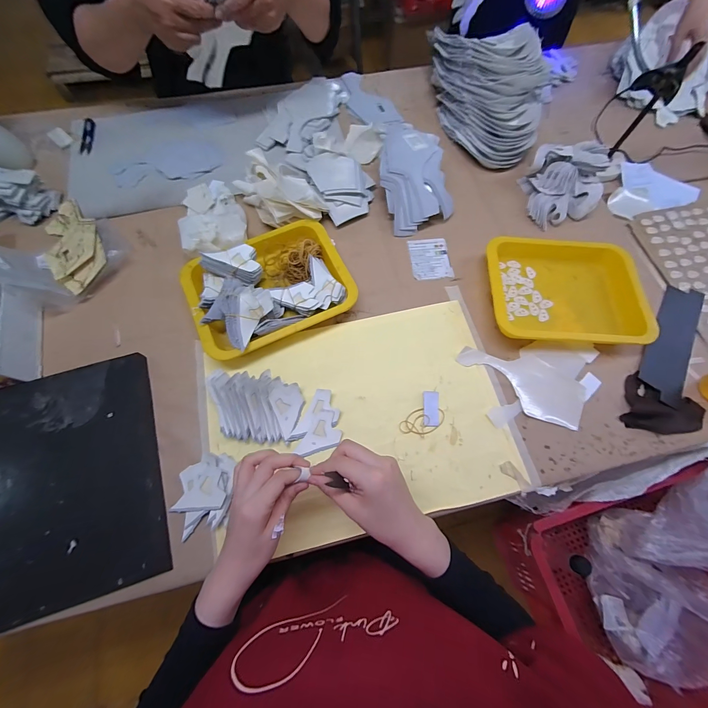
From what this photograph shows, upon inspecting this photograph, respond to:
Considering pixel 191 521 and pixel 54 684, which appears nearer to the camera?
pixel 191 521

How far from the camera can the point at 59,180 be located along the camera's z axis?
0.61 meters

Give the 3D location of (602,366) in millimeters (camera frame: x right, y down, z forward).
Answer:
(404, 20, 508)

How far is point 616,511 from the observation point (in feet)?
2.45

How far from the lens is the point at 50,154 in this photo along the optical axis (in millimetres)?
616

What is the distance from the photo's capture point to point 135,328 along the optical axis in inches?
20.41

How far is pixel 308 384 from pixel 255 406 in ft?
0.27

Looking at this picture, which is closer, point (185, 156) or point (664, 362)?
point (664, 362)

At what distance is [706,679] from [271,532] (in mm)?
945

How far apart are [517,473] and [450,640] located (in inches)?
10.33

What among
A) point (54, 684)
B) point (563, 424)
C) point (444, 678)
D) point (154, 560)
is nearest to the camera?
point (444, 678)

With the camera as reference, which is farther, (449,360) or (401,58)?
(401,58)

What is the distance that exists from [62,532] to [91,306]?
330 millimetres

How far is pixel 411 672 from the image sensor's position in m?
0.23

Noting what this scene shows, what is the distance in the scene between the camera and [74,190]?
23.16 inches

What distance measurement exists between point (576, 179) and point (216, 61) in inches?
27.80

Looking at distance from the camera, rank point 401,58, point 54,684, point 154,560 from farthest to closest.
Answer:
point 401,58, point 54,684, point 154,560

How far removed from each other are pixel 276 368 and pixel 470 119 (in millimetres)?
653

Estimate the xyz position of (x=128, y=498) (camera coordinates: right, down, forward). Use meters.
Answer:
(-0.294, 0.189, 0.407)

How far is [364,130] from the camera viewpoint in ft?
2.12

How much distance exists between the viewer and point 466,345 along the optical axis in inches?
20.10

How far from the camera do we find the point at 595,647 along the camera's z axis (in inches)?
26.64

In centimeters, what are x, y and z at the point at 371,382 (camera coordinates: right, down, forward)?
(2.8, 4.6, 49.7)
